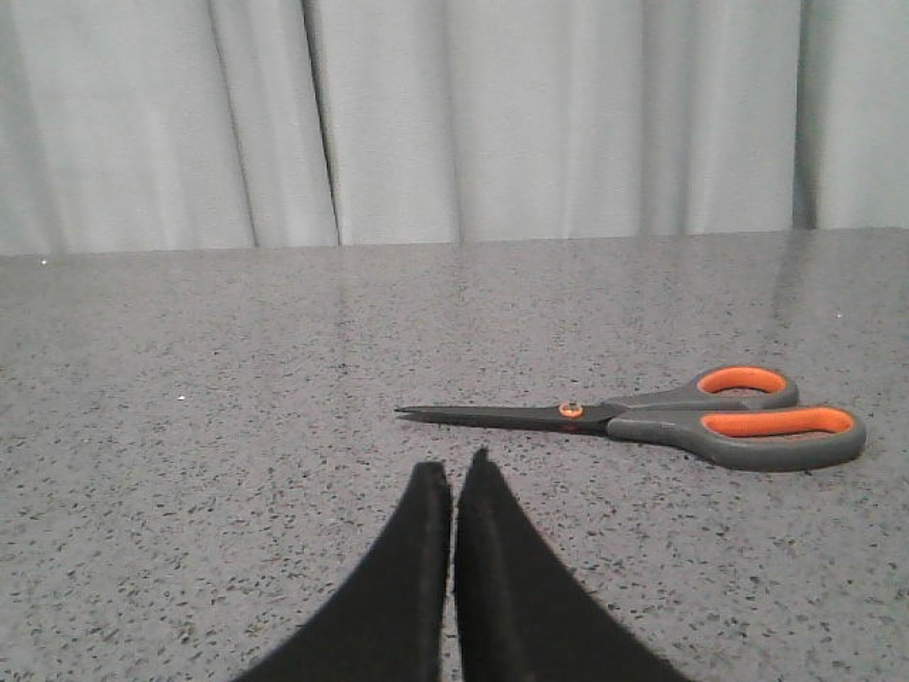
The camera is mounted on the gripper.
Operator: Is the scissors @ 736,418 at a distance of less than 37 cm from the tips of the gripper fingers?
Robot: Yes.
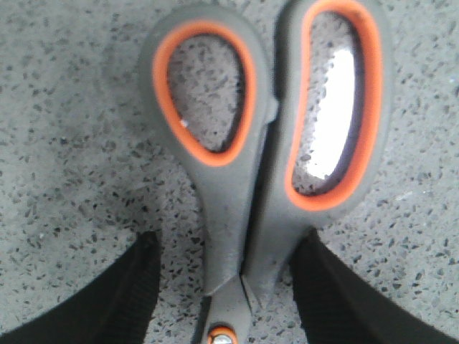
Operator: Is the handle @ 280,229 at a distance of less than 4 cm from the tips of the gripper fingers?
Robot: Yes.
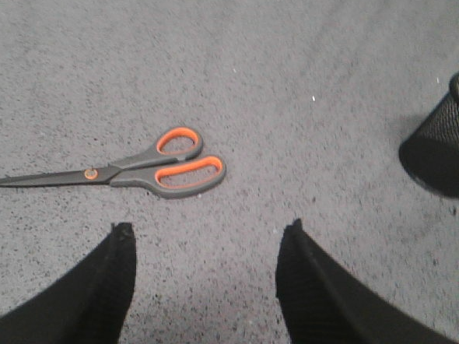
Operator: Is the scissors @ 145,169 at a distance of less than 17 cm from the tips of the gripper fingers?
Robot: No.
